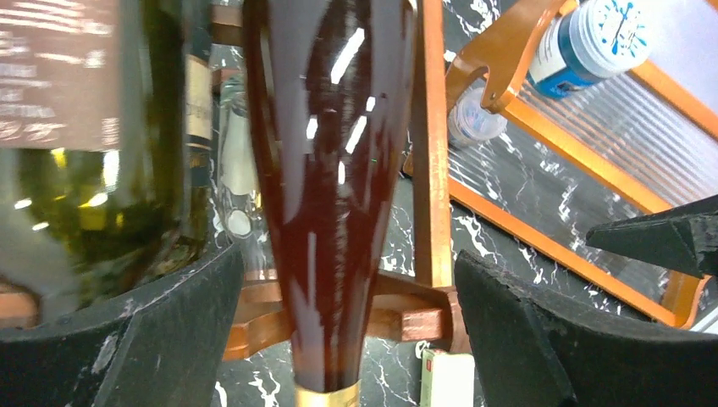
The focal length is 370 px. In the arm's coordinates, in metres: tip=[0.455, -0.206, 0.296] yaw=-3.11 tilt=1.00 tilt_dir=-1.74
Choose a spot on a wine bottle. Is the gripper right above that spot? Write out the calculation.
Wine bottle: at (93, 52)
Where the gripper would land: (346, 250)
Offset right in the image ≈ -0.086 m
Offset up in the image ≈ 0.060 m
Image right, in the arm's axes = (cos(yaw), sin(yaw)) = (cos(-3.11), sin(-3.11)) = (-1.000, -0.032)
Image up, in the arm's axes = (-sin(yaw), cos(yaw)) = (0.032, -1.000)
Move = offset right × image right + offset up × image up = -0.086 × (-1.000, -0.032) + 0.060 × (0.032, -1.000) = (0.088, -0.057) m
Target = tip + move = (0.455, -0.206) + (0.088, -0.057) = (0.543, -0.263) m
Distance to move = √(0.088² + (-0.057)²) = 0.105 m
Lined up (within 0.02 m)? 0.105 ≥ 0.02, so no
